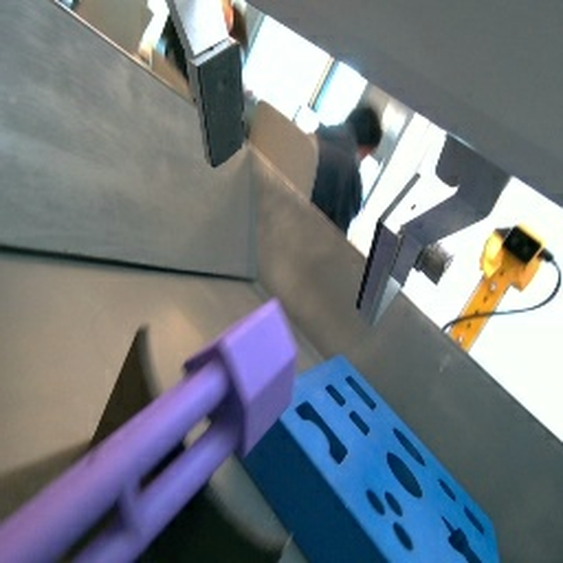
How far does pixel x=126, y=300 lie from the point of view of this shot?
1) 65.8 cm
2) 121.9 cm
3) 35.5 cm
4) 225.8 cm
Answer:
3)
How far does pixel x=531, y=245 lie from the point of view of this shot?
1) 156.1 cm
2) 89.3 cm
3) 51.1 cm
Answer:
3)
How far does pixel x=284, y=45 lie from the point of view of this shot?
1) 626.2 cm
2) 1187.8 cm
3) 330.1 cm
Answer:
3)
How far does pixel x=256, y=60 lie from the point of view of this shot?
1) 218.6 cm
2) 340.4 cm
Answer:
2)
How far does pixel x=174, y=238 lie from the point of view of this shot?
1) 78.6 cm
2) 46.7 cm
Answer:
2)
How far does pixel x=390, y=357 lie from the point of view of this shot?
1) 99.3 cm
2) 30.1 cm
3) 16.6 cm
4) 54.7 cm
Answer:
4)
